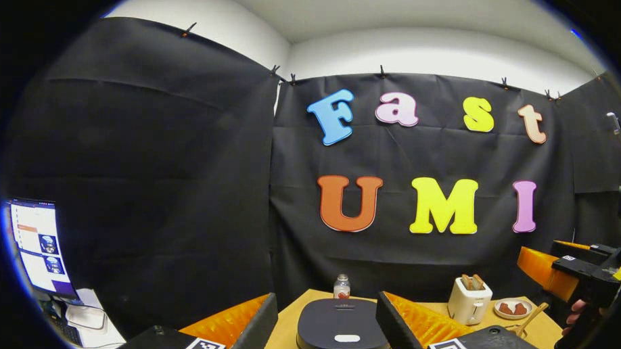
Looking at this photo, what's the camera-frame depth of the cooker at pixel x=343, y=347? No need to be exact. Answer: Around 25 centimeters.
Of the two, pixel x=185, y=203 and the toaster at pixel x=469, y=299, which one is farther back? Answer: Farther: pixel x=185, y=203
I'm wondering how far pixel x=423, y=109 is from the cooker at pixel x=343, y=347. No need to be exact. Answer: Looks like 114 centimeters.
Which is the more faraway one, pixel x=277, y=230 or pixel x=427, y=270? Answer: My answer is pixel x=277, y=230.
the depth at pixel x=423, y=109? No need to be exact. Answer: It's 95 centimeters away.
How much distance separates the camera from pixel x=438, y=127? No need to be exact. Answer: It's roughly 91 centimeters from the lens.
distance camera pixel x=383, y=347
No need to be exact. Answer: It's roughly 24 centimeters from the lens.
